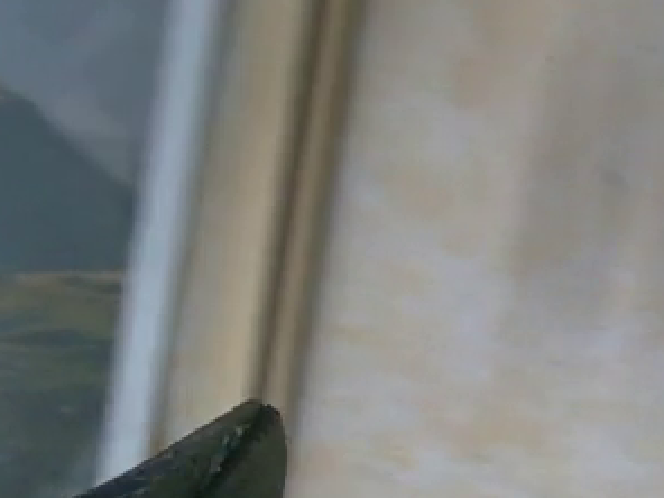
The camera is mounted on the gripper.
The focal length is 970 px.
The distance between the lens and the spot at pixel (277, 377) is 11 inches.
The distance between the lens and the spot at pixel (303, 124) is 10 inches.
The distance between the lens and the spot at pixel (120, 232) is 11 inches.
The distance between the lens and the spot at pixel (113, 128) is 11 inches.
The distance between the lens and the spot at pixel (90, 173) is 11 inches.
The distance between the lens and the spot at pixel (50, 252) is 12 inches.
